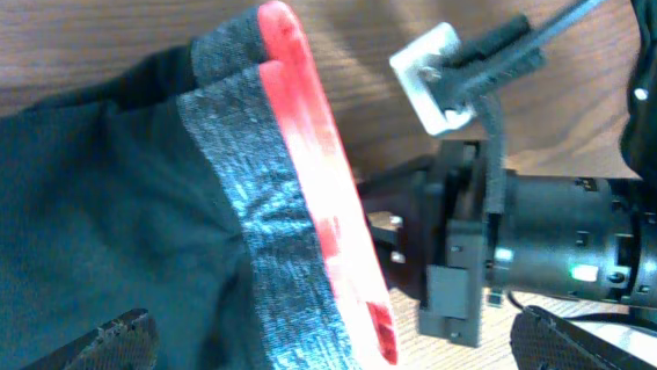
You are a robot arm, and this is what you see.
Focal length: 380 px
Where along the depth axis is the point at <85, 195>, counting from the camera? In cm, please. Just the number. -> 19.2
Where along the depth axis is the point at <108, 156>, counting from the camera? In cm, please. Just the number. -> 19.6
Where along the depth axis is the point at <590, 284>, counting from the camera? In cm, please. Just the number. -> 15.1
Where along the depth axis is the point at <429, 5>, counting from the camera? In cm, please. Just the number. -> 27.4
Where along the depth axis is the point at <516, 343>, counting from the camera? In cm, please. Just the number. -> 9.3
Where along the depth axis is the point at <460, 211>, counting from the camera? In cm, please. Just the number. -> 15.2
